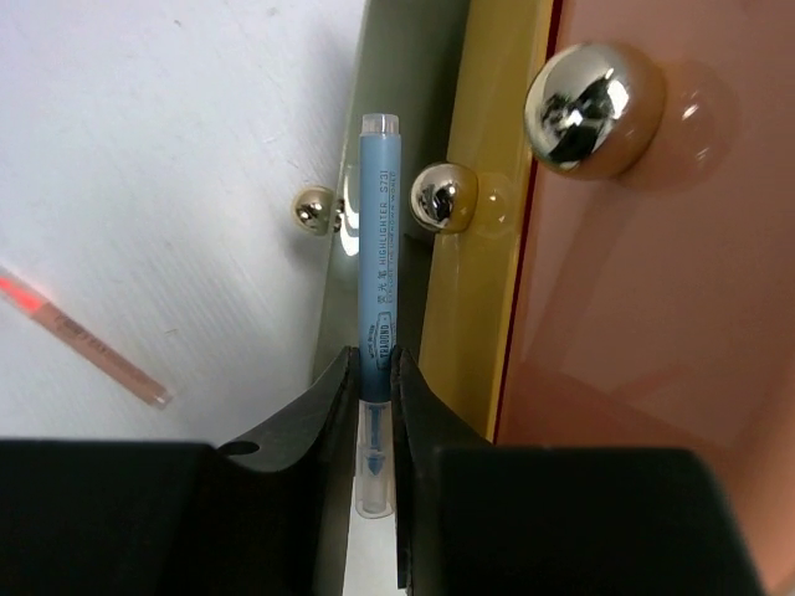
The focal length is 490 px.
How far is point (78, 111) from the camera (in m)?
0.26
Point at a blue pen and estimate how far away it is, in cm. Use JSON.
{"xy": [379, 142], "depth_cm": 13.1}
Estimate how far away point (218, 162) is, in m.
0.28
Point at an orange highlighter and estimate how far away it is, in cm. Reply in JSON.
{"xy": [15, 291], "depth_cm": 25.9}
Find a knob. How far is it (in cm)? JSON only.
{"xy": [594, 102], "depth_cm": 7.6}
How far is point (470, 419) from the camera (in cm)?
13.3
